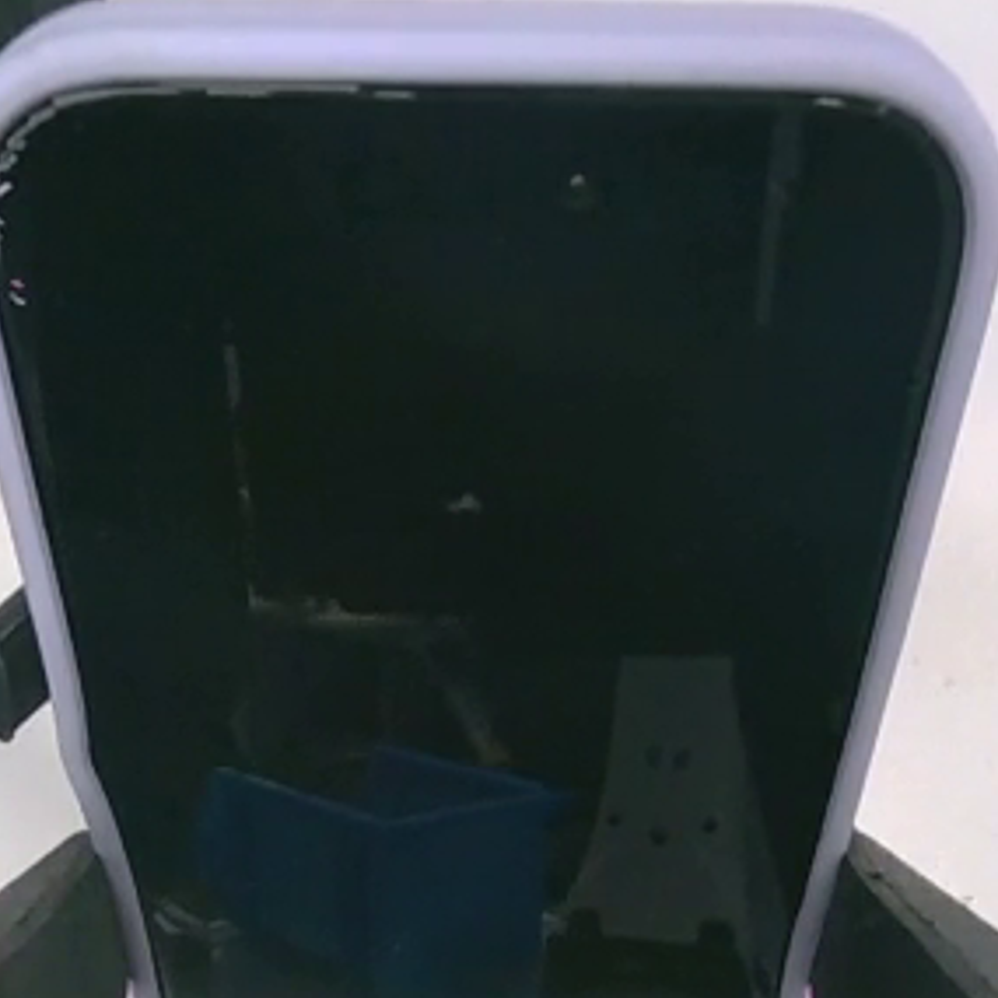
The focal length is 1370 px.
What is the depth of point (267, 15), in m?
0.092
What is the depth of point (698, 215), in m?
0.095
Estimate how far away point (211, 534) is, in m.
0.112
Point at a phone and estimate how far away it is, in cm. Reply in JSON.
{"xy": [474, 376], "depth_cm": 10.2}
